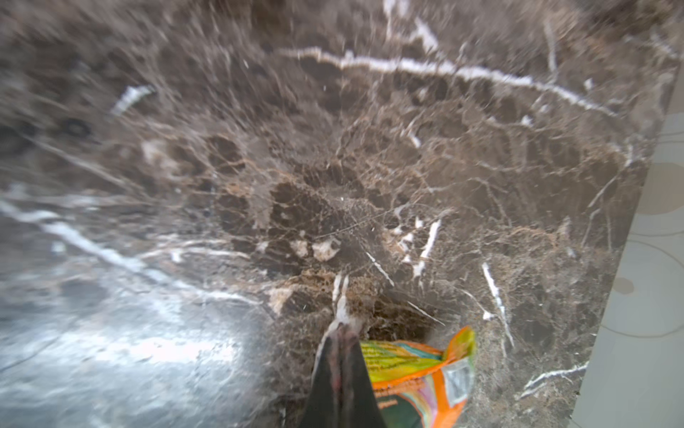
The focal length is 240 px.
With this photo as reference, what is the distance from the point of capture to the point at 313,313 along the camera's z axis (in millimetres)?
142

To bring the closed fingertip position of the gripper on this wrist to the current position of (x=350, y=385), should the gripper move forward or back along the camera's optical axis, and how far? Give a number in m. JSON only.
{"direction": "back", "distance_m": 0.026}

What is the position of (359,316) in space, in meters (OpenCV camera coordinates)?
(0.011, 0.062, 0.152)

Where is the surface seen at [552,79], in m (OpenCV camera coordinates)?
(0.156, -0.092, 0.177)

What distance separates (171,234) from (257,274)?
0.044 meters

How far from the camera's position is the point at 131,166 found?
0.105 m

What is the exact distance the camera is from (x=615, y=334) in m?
0.285

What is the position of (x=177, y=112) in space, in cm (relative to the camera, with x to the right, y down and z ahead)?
(-7.4, -4.2, 10.8)

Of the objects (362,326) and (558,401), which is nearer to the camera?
(362,326)

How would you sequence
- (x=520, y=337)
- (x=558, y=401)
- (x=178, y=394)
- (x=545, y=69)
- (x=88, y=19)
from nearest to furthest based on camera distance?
(x=88, y=19)
(x=178, y=394)
(x=545, y=69)
(x=520, y=337)
(x=558, y=401)

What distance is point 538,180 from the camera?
0.612 ft

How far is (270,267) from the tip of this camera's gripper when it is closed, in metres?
0.057

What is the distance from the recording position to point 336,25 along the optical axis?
0.407ft

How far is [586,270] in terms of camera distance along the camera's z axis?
0.728 feet

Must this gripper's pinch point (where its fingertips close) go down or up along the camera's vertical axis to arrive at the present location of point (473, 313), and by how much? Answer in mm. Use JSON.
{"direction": "down", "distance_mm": 22}

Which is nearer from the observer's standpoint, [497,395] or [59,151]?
[59,151]

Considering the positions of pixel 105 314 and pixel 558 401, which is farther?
pixel 558 401

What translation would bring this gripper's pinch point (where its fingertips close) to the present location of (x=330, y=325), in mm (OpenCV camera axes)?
(-6, 14, 52)

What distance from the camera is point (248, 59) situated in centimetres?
11.4

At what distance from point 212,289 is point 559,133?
0.863 feet

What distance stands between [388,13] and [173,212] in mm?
148

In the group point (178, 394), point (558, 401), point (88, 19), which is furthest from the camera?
point (558, 401)

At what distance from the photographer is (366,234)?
0.146 m

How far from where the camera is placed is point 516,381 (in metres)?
0.211

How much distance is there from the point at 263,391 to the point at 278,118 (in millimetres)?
143

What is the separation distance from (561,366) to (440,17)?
30.4 cm
